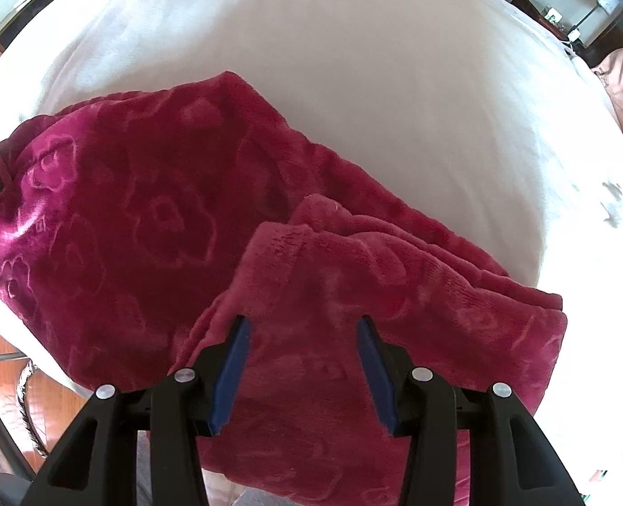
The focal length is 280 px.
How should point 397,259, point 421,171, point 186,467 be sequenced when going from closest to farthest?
point 186,467
point 397,259
point 421,171

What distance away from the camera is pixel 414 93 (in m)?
0.240

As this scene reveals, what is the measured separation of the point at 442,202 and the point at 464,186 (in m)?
0.035

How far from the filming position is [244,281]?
0.135 m

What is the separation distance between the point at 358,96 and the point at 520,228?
0.710 feet

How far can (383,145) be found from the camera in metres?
0.230

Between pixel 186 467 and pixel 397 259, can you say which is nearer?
pixel 186 467

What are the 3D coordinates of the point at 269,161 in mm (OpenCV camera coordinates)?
(-28, -63, 183)

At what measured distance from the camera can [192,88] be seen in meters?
0.171

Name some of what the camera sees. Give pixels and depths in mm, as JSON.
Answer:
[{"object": "crimson embossed fleece pants", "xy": [133, 228], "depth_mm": 184}, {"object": "white-sheeted bed", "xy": [349, 71], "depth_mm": 238}]

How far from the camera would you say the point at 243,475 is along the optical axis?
0.136 meters

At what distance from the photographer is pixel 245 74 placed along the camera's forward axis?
0.753ft

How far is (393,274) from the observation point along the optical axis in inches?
5.84

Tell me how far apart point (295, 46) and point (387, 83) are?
10.6 cm

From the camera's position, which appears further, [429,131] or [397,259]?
[429,131]

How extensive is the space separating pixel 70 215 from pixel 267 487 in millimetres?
277

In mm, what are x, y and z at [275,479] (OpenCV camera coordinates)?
(-22, 151, 138)

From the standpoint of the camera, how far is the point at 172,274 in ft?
0.605
